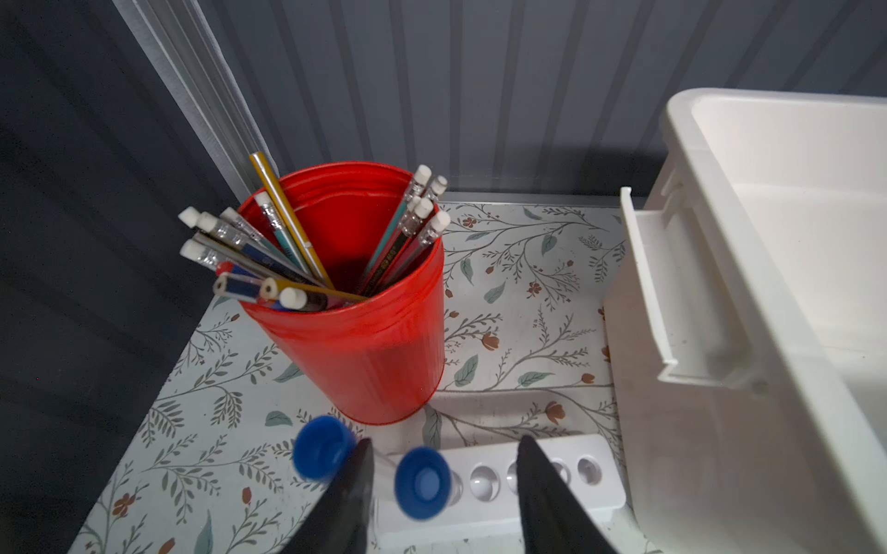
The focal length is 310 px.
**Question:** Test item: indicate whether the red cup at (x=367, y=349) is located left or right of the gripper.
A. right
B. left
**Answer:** B. left

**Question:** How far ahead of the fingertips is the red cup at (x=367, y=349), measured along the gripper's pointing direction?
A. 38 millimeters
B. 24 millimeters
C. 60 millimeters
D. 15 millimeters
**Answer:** C. 60 millimeters

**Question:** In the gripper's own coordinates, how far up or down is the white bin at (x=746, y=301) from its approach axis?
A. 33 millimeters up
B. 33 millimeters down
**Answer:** A. 33 millimeters up

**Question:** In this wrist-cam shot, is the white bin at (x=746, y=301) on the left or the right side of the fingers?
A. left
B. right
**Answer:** B. right

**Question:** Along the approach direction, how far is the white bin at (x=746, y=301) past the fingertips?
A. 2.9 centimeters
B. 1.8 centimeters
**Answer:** A. 2.9 centimeters

